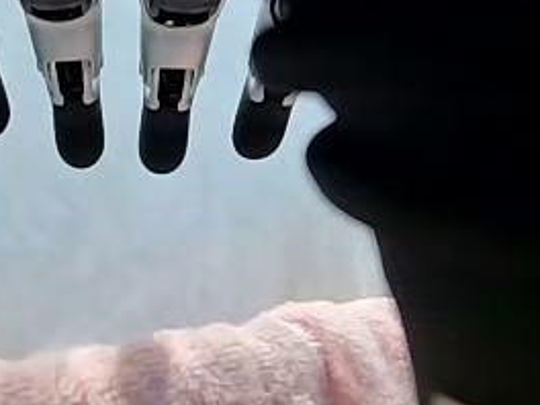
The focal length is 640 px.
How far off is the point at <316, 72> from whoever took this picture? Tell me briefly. About 0.064 meters.
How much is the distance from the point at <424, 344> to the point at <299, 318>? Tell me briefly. 0.135 meters
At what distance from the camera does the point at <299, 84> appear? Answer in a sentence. It's roughly 0.068 meters from the lens.
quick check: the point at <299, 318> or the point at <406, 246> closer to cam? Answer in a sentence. I'd say the point at <406, 246>.
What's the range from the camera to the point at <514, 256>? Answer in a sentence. It's roughly 0.059 meters from the lens.
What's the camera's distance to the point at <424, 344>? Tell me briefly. Close to 0.073 meters.
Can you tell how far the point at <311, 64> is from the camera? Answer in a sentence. That's 0.064 meters.
